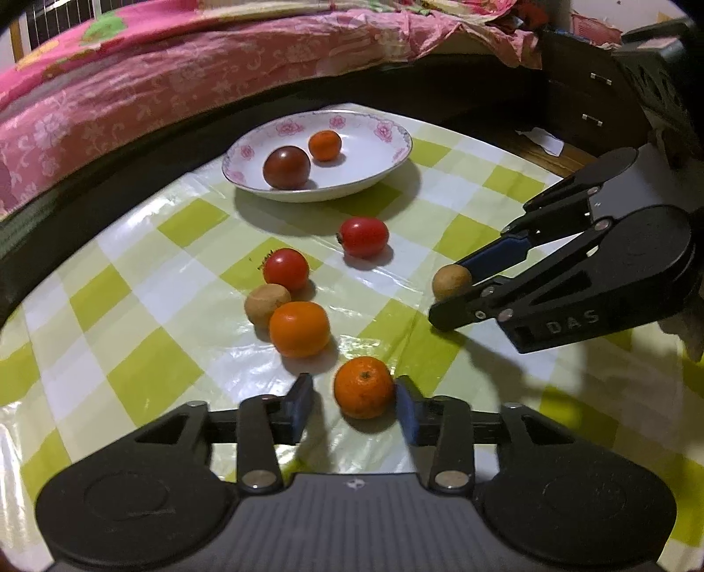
Nearer to camera: the point at x=83, y=372, or the point at x=338, y=206?
Answer: That would be the point at x=83, y=372.
Does the camera see the point at x=95, y=203 at a greater distance than the point at x=334, y=304? Answer yes or no.
Answer: yes
How far does the camera sit from the point at x=120, y=390 in inches?
Answer: Close to 6.4 in.
What's the distance to the point at x=138, y=81 from the camera position in inches?
Answer: Maybe 8.9 in.
How far is the point at x=482, y=230 from me, looking through this camera in inches?
Answer: Looks like 9.6 in.
